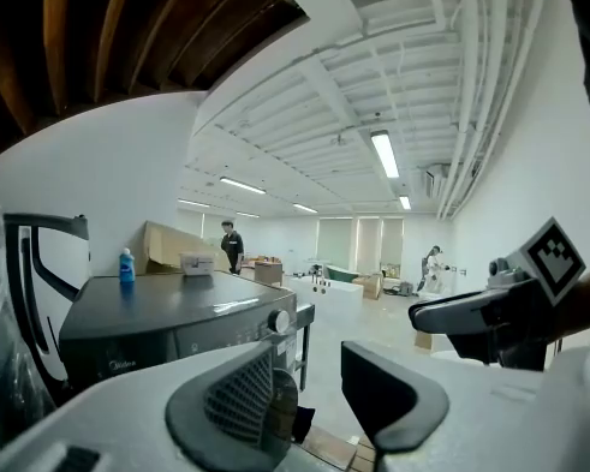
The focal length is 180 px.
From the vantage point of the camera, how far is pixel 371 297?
459.0 cm

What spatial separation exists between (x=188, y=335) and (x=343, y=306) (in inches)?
127.79

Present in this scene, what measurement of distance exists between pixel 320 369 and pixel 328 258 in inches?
136.71

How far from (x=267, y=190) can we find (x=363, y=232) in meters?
2.93

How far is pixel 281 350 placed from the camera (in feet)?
1.62

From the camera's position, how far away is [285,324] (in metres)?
0.49

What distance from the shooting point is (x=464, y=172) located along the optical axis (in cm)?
197.7

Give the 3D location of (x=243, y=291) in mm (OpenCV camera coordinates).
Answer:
(-167, 174, 555)

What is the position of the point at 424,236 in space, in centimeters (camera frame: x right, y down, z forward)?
(350.3, -5.9, 422.6)

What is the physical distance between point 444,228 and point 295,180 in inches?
164.07

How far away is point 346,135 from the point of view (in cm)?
205.2

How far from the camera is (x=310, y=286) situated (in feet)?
11.88

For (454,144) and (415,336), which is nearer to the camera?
(454,144)

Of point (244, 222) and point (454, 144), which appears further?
point (244, 222)

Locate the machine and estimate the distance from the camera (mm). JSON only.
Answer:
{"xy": [166, 311], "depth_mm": 328}

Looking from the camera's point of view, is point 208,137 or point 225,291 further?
point 208,137

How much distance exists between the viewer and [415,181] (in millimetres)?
3380

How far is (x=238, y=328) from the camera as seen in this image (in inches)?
14.96
